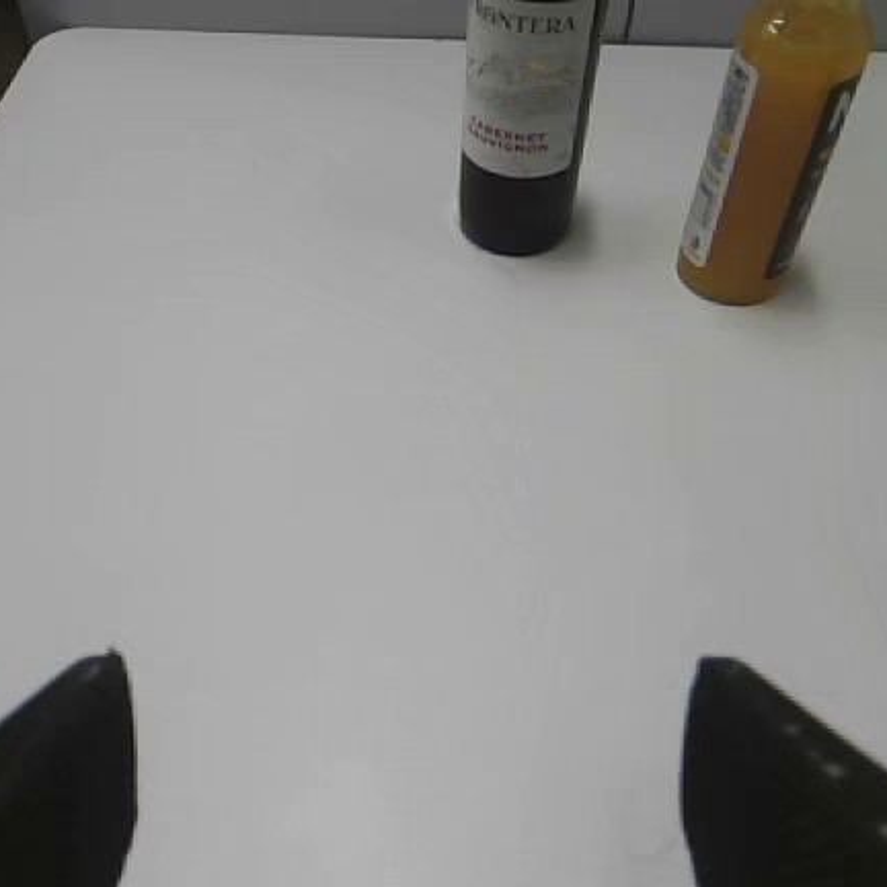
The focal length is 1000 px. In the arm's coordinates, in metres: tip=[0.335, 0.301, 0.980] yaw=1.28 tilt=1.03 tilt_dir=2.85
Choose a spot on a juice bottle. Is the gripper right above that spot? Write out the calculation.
Juice bottle: at (801, 52)
Spot straight below the gripper: below the image
Offset right in the image ≈ 0.149 m
Offset up in the image ≈ 0.310 m
Image right, in the arm's axes = (cos(yaw), sin(yaw)) = (cos(1.28), sin(1.28)) = (0.287, 0.958)
Image up, in the arm's axes = (-sin(yaw), cos(yaw)) = (-0.958, 0.287)
Move = offset right × image right + offset up × image up = 0.149 × (0.287, 0.958) + 0.310 × (-0.958, 0.287) = (-0.254, 0.232) m
Goal = tip + move = (0.335, 0.301) + (-0.254, 0.232) = (0.081, 0.533) m
Length of the move = √((-0.254)² + 0.232²) = 0.344 m
Lined up (within 0.02 m)? 0.344 ≥ 0.02, so no
